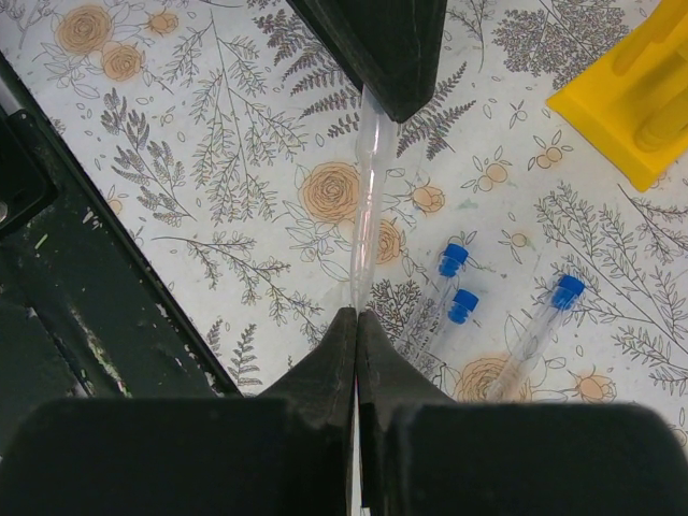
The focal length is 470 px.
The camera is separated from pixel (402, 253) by twenty-seven centimetres.
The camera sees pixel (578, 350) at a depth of twenty-five centimetres.
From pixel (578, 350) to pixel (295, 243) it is seventeen centimetres.
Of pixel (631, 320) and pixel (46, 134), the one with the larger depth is pixel (46, 134).
